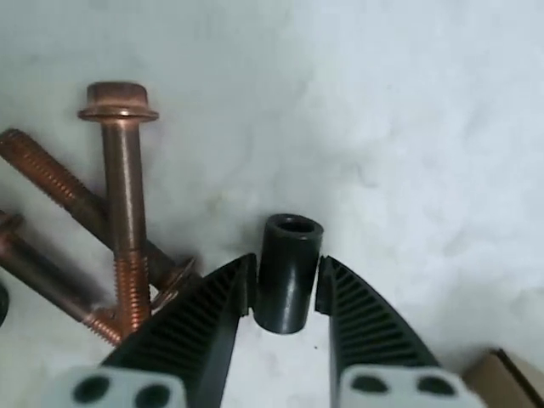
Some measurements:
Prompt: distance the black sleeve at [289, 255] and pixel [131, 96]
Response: roughly 0.065 metres

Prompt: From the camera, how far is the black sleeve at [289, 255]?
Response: roughly 0.119 metres

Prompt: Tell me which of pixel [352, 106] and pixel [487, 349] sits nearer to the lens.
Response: pixel [352, 106]

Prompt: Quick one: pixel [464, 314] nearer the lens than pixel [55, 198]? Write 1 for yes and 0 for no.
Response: 0

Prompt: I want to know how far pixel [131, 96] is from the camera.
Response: roughly 0.108 metres

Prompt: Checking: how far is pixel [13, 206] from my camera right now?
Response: roughly 0.128 metres

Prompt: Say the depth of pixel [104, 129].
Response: roughly 0.110 metres

